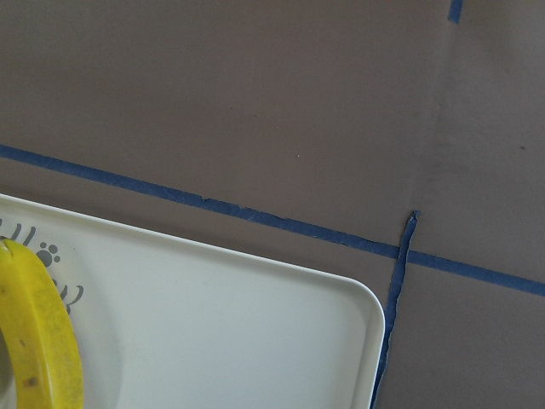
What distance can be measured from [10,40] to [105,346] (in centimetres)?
27.2

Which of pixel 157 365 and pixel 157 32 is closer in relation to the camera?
pixel 157 365

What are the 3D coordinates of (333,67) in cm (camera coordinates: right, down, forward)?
(5.1, -11.8, 33.6)

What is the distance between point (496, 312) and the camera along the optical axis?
31.2cm

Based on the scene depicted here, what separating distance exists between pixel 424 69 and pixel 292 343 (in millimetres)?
252

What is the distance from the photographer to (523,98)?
33.3 centimetres

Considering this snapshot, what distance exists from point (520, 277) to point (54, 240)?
37.3cm

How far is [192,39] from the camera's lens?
340mm

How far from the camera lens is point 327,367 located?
0.997ft

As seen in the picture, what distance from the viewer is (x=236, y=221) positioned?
0.320 metres

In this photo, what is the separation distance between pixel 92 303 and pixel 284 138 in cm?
20.2

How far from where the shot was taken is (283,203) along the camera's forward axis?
0.322m

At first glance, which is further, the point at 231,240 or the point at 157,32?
the point at 157,32

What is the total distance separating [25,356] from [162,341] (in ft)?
0.300

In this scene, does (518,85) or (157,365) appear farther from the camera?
(518,85)

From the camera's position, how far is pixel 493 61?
0.337 meters

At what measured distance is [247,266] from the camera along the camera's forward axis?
31.3 cm

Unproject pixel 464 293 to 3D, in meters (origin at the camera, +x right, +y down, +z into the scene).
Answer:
(0.152, 0.069, 0.313)

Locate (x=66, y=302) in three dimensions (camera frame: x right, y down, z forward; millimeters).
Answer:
(-162, 75, 311)

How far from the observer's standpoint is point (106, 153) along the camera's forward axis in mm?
327
